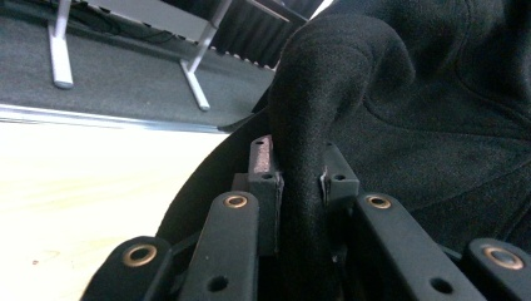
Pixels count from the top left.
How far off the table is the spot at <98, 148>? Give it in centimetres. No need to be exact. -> 0
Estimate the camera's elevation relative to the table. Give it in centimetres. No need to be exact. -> 36
